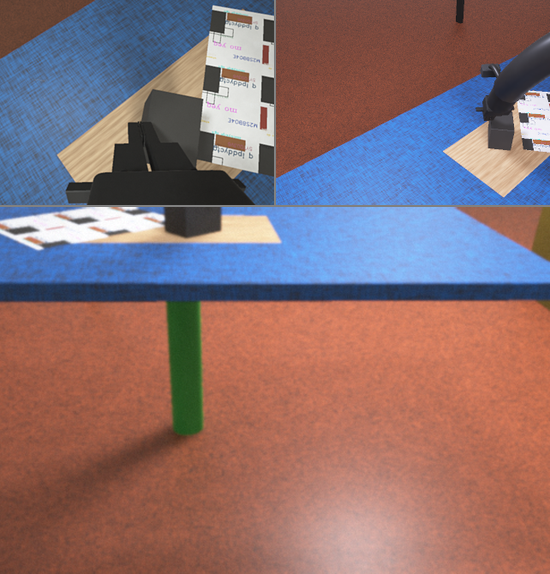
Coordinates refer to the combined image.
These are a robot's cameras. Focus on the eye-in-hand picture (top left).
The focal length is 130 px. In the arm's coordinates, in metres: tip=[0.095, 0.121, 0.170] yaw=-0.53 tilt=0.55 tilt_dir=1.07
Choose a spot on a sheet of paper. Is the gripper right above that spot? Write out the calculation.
Sheet of paper: at (238, 92)
Going straight down, the gripper lands at: (135, 128)
Gap right in the image ~ 0.183 m
Gap up in the image ~ 0.060 m
Image right, in the arm's axes = (cos(yaw), sin(yaw)) = (cos(-0.53), sin(-0.53)) = (0.863, -0.506)
Image up, in the arm's axes = (-sin(yaw), cos(yaw)) = (0.506, 0.863)
Move = gap right * image right + gap up * image up = 0.183 * (0.863, -0.506) + 0.060 * (0.506, 0.863) = (0.188, -0.041) m
New position = tip + move = (0.095, 0.121) + (0.188, -0.041) = (0.283, 0.080) m
Length of the move = sqrt(0.188**2 + (-0.041)**2) = 0.192 m
Lined up (within 0.02 m)? 0.192 >= 0.02, so no
